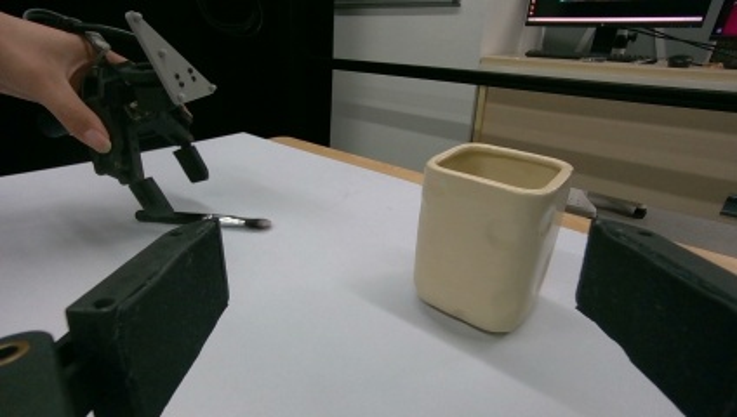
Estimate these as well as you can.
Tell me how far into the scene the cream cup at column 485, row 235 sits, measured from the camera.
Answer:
Looks like 22.3 centimetres.
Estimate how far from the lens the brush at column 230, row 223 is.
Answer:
38.3 centimetres.
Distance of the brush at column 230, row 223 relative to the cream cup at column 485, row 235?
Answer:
Estimated: 26.4 centimetres.
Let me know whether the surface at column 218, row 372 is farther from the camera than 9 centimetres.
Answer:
yes
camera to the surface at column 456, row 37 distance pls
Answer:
Maybe 139.9 centimetres.
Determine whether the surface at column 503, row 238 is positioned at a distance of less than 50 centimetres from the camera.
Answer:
yes
